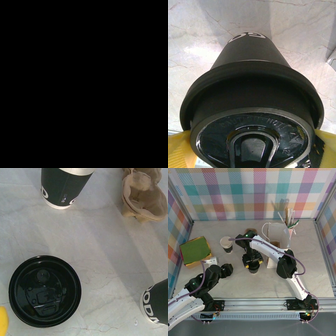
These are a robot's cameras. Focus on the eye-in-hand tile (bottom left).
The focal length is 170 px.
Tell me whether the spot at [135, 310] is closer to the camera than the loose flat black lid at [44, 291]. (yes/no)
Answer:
No
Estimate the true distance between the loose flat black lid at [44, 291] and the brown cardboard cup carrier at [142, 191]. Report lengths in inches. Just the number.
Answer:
11.8
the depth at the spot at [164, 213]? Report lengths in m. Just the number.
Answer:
0.333
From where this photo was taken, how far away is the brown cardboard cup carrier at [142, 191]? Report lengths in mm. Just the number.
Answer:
367
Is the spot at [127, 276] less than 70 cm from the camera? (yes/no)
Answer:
Yes
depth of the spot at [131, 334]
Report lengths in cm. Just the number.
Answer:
26.0
